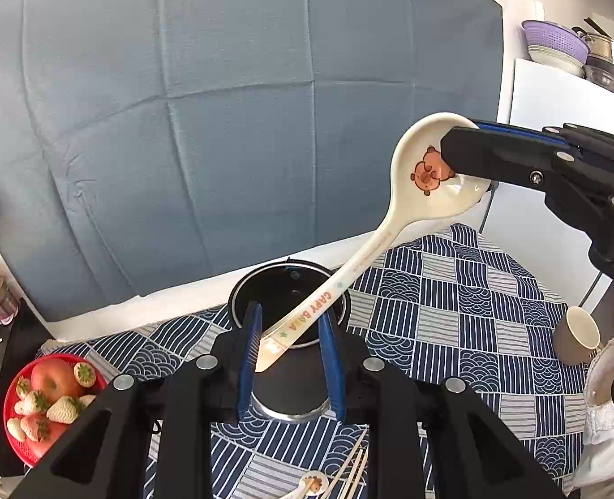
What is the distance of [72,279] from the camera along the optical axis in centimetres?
34.0

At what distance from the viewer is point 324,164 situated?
43.6 cm

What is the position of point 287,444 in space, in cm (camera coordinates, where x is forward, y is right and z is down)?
(25.9, -1.8, 22.4)

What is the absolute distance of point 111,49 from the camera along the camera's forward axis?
20.5 centimetres

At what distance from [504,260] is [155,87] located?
2.411ft

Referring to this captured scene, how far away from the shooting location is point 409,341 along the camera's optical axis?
0.374 m

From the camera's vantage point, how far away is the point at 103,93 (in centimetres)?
23.3

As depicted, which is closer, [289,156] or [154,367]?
[154,367]

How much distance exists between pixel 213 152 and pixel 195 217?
104 mm

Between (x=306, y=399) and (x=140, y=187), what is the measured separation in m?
0.342

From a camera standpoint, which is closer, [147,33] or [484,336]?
[147,33]

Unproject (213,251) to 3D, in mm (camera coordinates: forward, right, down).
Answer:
(442, -155, 4)

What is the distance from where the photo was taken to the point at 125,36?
204 mm

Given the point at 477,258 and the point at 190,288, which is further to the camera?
the point at 477,258

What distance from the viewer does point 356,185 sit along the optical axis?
0.492 meters

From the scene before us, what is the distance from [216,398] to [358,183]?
0.471m

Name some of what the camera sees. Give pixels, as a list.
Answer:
- black holder [289,304]

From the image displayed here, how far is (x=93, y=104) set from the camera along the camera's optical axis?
23.2 centimetres
